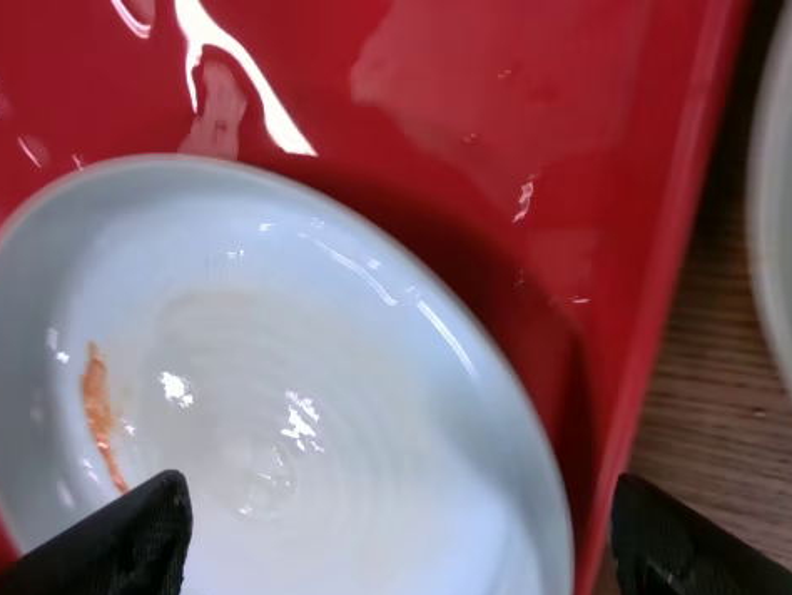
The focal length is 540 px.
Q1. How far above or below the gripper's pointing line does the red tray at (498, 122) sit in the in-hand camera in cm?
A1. 5.7 up

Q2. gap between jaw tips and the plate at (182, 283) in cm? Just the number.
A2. 9.3

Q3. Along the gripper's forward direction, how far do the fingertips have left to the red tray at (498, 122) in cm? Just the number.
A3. 4.9

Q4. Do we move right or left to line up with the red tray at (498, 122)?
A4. right

